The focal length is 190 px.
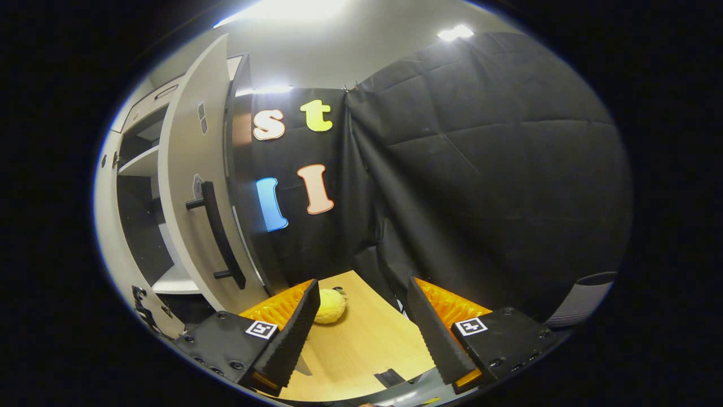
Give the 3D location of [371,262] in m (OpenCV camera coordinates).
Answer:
(0.059, 0.384, 1.084)

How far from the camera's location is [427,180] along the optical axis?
70.8cm

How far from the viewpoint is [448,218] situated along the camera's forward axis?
2.262ft

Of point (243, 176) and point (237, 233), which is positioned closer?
point (237, 233)

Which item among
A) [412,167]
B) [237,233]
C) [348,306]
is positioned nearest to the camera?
[237,233]

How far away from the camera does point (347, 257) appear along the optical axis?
1123 mm

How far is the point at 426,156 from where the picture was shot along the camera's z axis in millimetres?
676

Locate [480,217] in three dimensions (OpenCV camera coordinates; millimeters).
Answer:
(426, 39, 550)

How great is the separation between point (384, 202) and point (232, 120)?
2.843 ft

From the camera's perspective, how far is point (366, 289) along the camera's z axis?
2.457ft

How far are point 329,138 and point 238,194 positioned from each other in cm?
83.2

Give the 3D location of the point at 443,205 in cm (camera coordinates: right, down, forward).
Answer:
(33.1, -1.0, 68.6)

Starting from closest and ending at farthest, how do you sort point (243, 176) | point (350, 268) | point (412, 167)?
point (243, 176) → point (412, 167) → point (350, 268)

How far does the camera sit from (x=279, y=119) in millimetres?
845

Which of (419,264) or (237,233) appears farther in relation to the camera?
(419,264)

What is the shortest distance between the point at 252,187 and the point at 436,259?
80.1 centimetres

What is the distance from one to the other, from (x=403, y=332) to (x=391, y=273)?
1.786 feet

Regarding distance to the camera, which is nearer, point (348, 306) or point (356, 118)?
point (348, 306)

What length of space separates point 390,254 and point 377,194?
40.4 centimetres

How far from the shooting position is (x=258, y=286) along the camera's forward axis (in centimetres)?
32.7

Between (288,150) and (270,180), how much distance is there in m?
0.217

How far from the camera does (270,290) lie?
35.4 cm

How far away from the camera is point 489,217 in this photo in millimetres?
520
